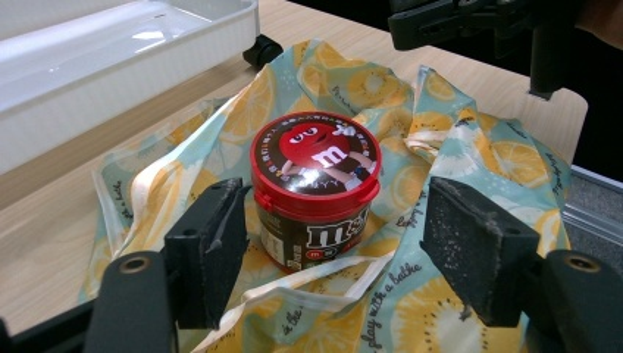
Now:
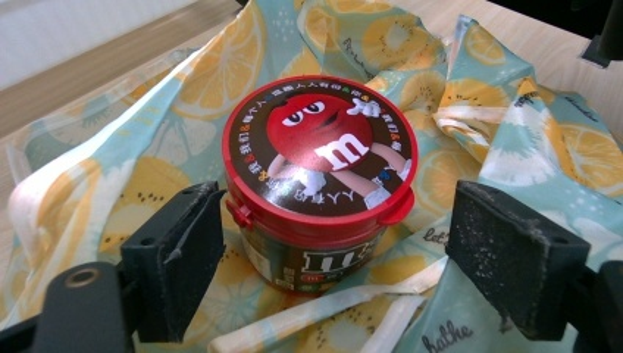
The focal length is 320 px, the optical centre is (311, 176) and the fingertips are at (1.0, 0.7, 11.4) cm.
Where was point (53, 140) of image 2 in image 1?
[117, 168]
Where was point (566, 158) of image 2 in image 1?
[491, 160]
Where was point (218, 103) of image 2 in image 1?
[244, 132]
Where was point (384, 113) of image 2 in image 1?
[358, 133]
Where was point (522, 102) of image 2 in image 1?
[460, 123]
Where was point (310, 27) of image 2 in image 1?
[306, 79]
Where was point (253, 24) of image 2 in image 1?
[268, 79]
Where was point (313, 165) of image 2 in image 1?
[311, 165]
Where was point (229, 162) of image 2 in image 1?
[256, 166]
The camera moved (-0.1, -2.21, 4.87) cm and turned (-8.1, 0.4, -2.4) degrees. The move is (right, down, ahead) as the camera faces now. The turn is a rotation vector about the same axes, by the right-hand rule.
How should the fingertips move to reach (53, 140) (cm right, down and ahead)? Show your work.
Same point in image 1: (117, 168)
Lens distortion: small
With the camera's turn undone = (117, 168) rotated by (8.1, -0.4, 2.4) degrees = (112, 114)
Shift in x = 112 - 53 = 59 px
Pixels from centre = 112 - 311 = -199 px
Depth = (focal length · move right - pixels from centre · move ahead) / shift = (320 · (-0.1) - (-199) · 4.87) / 59 = (-32 - (-969.13)) / 59 = 937.13 / 59 = 15.9 cm
Right of the camera ≈ -13.0 cm
Down from the camera ≈ -1.8 cm
Offset = (right, down, depth) - fingertips = (-13.0, -1.8, 15.9) - (1.0, 0.7, 11.4) = (-14.0, -2.5, 4.5) cm
Between the fingers? no
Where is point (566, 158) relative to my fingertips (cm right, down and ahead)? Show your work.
Same point in image 1: (491, 160)
Lens distortion: small
With the camera's turn undone = (491, 160) rotated by (8.1, -0.4, 2.4) degrees = (492, 122)
Shift in x = 492 - 566 = -74 px
Pixels from centre = 492 - 311 = 181 px
Depth = (focal length · move right - pixels from centre · move ahead) / shift = (320 · (-0.1) - 181 · 4.87) / (-74) = (-32 - 881.47) / (-74) = -913.47 / (-74) = 12.3 cm
Right of the camera = (x - centre x) · depth / focal length = (566 - 311) · 12.3 / 320 = 9.8 cm
Down from the camera = (y - centre y) · depth / focal length = (158 - 176) · 12.3 / 320 = -0.7 cm
Offset = (right, down, depth) - fingertips = (9.8, -0.7, 12.3) - (1.0, 0.7, 11.4) = (8.8, -1.4, 0.9) cm
Between the fingers? no
